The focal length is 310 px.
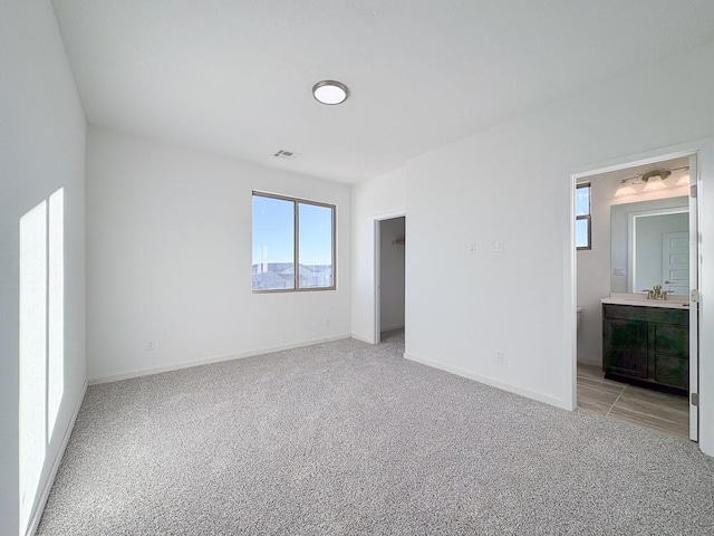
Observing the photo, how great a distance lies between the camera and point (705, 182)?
212cm

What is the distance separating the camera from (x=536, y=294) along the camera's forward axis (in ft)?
9.69

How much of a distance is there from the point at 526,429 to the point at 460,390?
2.66 feet

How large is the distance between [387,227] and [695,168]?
15.0 feet

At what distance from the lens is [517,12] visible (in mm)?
1817

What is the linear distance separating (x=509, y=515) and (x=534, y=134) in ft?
9.85

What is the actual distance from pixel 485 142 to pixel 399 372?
108 inches

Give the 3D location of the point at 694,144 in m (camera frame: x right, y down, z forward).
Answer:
(2.33, -0.85, 2.16)

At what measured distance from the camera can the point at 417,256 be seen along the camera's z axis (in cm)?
412

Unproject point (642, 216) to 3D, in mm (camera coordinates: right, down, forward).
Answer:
(3343, -608, 3670)

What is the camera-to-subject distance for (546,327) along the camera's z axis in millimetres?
2881

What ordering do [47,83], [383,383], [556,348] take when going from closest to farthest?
[47,83]
[556,348]
[383,383]

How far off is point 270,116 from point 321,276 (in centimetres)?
279

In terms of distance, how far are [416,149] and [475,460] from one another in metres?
3.29

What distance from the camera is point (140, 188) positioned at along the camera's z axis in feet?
11.7

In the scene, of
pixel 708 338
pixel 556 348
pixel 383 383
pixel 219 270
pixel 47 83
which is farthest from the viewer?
pixel 219 270

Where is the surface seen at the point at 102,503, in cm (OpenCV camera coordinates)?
(-133, 123, 164)

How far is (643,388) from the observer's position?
320 cm

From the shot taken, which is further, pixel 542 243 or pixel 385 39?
pixel 542 243

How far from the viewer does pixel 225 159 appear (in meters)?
4.20

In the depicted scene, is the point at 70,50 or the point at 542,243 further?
the point at 542,243

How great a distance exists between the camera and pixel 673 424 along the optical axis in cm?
246
